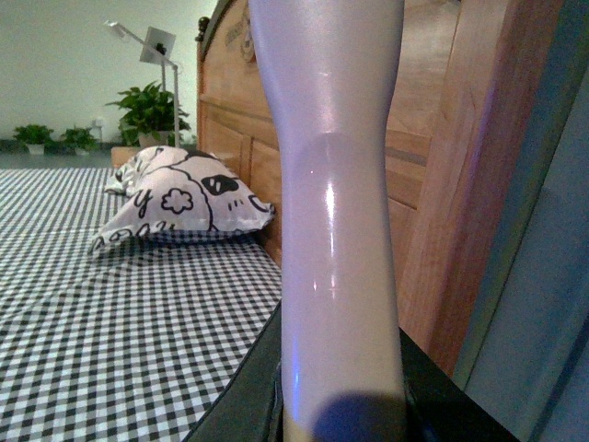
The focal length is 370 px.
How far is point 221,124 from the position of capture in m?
1.294

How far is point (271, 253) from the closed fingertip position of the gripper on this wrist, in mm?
824

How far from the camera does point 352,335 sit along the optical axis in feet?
0.221

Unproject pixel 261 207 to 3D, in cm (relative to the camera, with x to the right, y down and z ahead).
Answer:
(-8.5, -4.5, 93.9)

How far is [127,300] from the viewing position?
647mm

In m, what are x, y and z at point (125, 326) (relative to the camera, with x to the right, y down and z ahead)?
(-0.270, 0.161, 0.581)

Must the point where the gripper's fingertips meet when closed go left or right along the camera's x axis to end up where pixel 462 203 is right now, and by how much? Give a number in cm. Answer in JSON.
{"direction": "right", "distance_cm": 16.4}

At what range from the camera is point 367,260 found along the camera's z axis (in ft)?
0.237

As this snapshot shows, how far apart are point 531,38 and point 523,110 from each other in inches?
2.60

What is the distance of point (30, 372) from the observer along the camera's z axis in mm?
475

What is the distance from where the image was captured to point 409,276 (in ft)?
1.454

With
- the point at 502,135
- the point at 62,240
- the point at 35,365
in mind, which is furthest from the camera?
the point at 62,240

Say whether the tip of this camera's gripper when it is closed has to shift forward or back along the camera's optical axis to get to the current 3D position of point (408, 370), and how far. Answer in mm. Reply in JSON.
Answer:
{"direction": "back", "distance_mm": 29}

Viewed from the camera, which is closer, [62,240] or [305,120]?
[305,120]

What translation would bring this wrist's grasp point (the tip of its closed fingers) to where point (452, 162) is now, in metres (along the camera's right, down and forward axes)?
(0.155, -0.088, 0.278)

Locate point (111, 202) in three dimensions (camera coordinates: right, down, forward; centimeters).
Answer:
(-59.8, -7.6, 119.0)

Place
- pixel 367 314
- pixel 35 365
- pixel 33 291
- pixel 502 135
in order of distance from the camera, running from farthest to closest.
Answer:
pixel 33 291, pixel 35 365, pixel 502 135, pixel 367 314

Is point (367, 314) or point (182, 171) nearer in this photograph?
point (367, 314)

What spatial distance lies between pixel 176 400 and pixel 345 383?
1.527ft

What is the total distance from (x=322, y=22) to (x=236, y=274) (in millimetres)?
723

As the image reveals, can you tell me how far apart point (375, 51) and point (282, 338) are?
6.8 cm

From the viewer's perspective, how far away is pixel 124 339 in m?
0.551

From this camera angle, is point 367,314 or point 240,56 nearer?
point 367,314

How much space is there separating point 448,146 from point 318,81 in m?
0.341

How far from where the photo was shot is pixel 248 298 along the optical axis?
690 mm

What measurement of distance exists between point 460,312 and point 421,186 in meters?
0.159

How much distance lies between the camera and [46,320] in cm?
57.6
